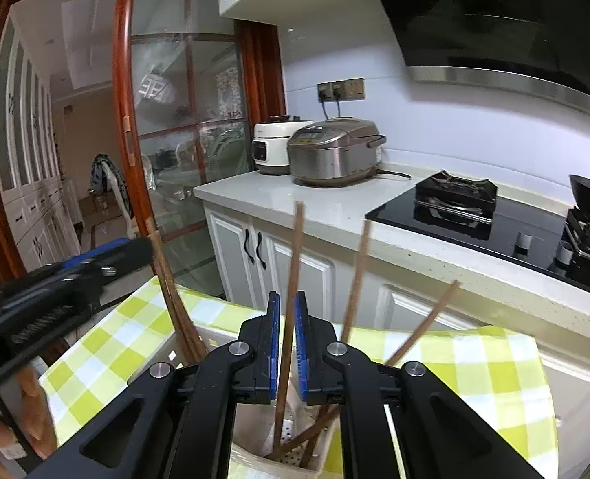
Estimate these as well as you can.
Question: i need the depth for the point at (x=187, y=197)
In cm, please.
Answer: 115.5 cm.

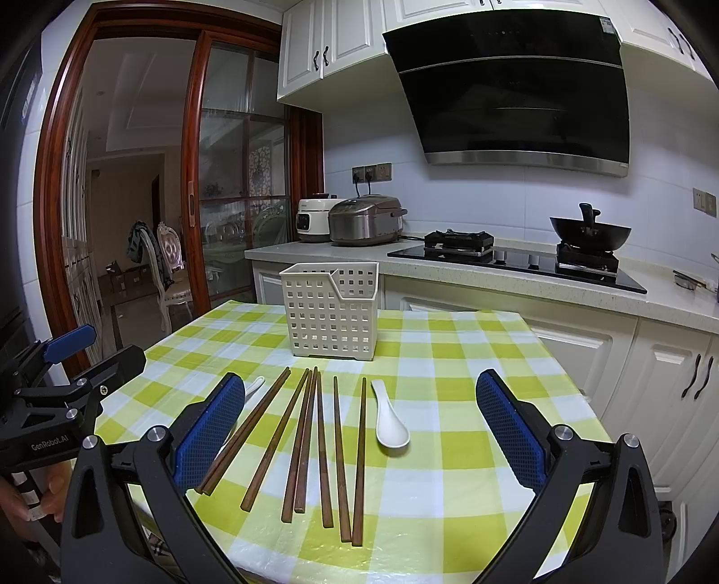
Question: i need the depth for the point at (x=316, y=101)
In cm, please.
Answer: 128.1 cm.

